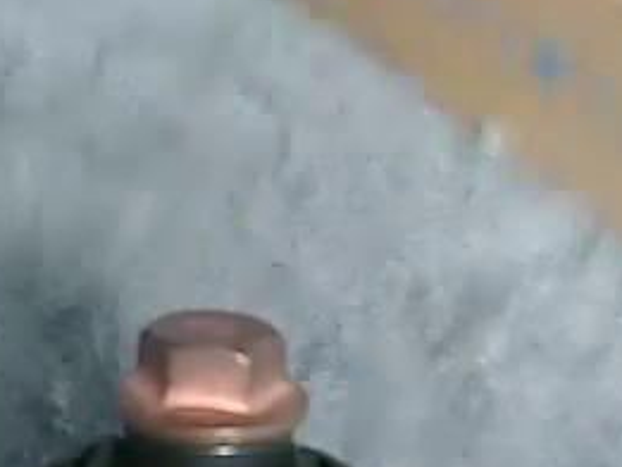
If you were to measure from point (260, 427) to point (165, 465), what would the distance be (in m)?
0.01

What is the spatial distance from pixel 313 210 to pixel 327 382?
0.126 feet

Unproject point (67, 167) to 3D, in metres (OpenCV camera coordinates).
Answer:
(-0.048, -0.013, 0.211)

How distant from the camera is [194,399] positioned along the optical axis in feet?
0.36

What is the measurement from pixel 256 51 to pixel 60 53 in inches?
1.69

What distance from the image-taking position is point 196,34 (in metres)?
0.24

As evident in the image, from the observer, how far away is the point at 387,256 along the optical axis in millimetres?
217

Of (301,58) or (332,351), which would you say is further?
(301,58)

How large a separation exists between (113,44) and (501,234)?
0.09 m

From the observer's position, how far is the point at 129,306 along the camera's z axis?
19.8 centimetres

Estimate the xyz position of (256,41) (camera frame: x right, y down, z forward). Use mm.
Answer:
(-12, -43, 241)

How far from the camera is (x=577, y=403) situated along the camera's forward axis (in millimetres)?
208

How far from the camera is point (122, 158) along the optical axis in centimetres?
21.5

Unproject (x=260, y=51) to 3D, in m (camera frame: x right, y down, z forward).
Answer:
(-0.011, -0.041, 0.240)

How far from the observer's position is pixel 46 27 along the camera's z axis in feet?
0.75

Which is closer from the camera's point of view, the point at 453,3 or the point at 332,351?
the point at 332,351

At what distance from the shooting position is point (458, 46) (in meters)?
0.23

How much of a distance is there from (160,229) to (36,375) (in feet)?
0.13

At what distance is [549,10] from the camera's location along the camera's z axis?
214mm

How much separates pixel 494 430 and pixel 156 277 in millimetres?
70
